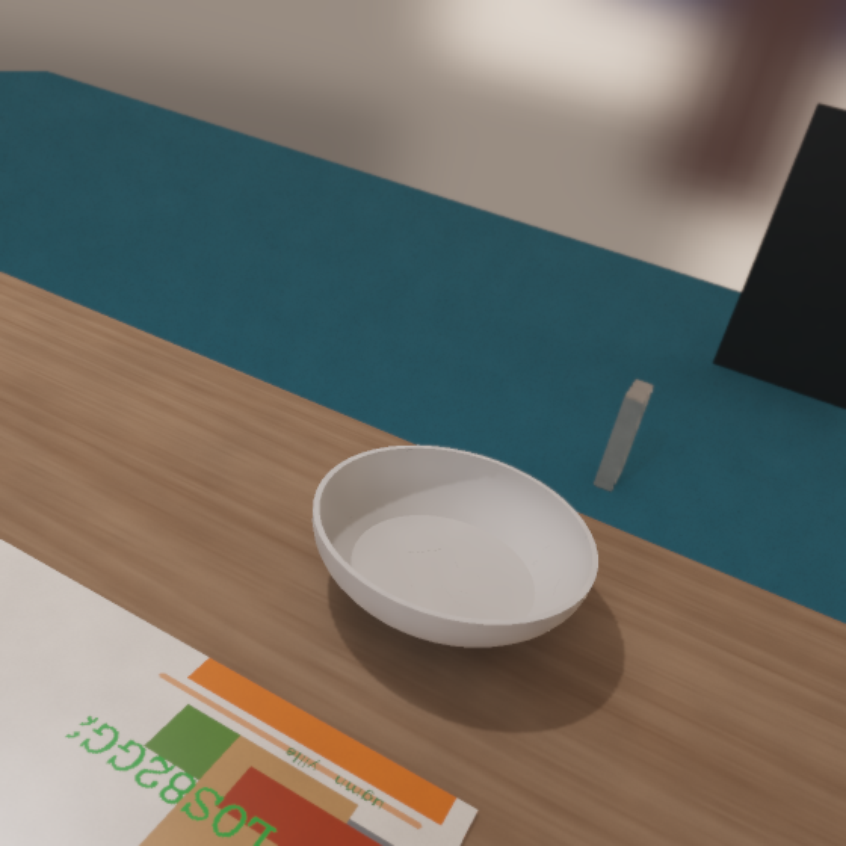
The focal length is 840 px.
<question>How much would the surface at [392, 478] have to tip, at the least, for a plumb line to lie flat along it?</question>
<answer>32 deg.</answer>
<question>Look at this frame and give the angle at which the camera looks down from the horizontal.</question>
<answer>28 deg.</answer>
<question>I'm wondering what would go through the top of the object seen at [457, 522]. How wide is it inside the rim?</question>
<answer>10.7 cm.</answer>
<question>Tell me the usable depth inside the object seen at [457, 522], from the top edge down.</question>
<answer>2.5 cm.</answer>
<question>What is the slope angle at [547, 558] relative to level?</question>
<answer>43 deg.</answer>
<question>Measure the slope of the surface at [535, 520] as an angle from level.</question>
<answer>56 deg.</answer>
